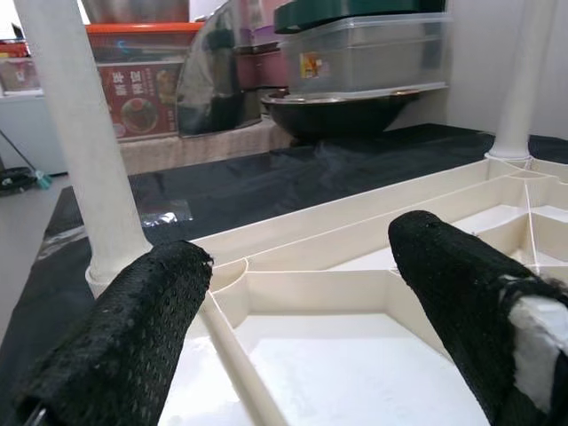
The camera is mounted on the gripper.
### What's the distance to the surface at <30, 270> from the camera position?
~0.349 meters

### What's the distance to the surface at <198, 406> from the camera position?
~0.188 meters

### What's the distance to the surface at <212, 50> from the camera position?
~0.976 meters

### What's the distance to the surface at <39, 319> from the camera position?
~0.275 meters

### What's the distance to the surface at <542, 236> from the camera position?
~0.289 meters

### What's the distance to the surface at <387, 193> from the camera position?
~0.378 meters

